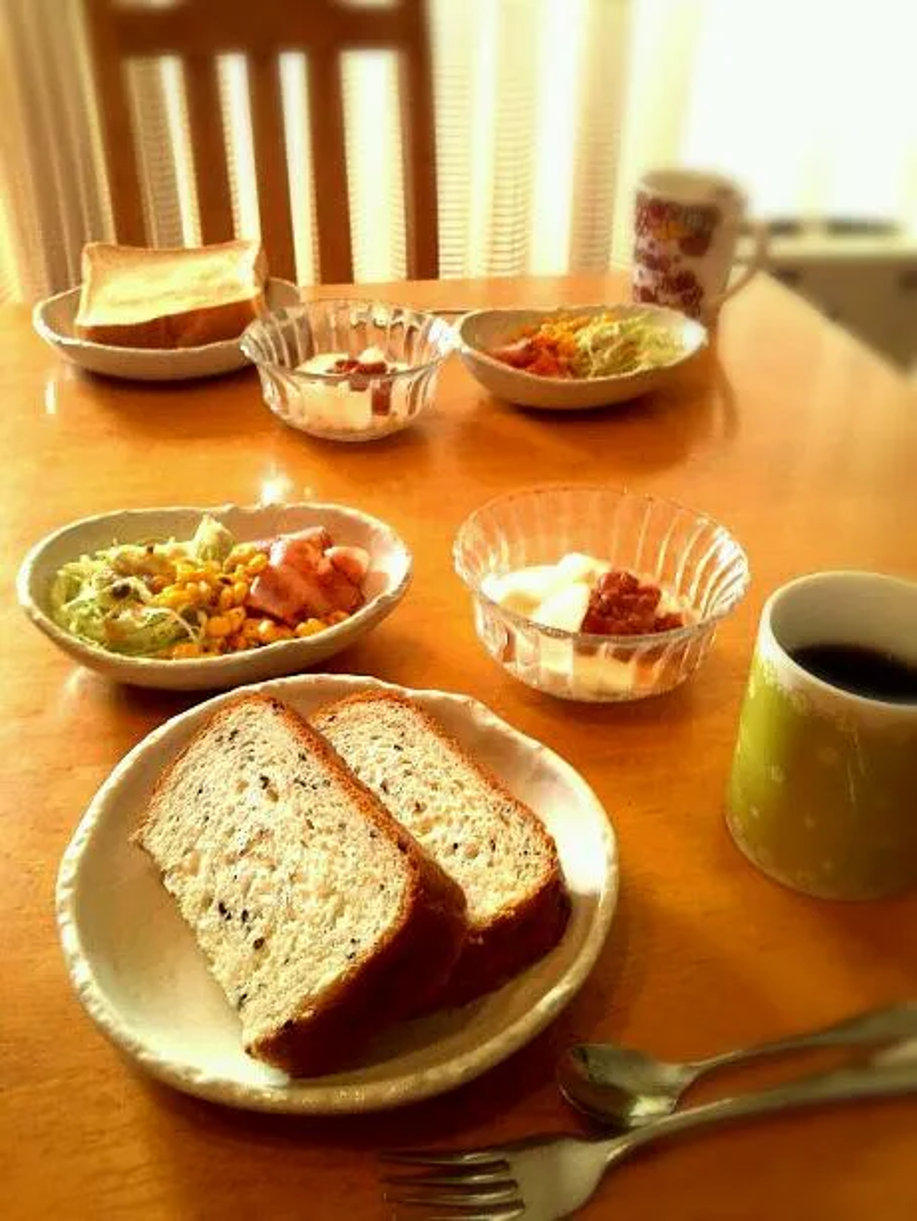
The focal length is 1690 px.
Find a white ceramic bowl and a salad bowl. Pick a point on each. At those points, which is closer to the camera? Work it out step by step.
White ceramic bowl: pixel (197, 1013), depth ≈ 59.1 cm
Salad bowl: pixel (243, 531), depth ≈ 82.8 cm
Depths: 59.1 < 82.8
Answer: white ceramic bowl
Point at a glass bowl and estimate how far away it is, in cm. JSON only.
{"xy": [615, 543], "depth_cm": 82.4}
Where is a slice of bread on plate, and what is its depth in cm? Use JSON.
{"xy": [299, 885], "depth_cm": 60.3}
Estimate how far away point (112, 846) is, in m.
0.64
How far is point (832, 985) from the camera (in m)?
0.61
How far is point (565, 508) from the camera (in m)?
0.83
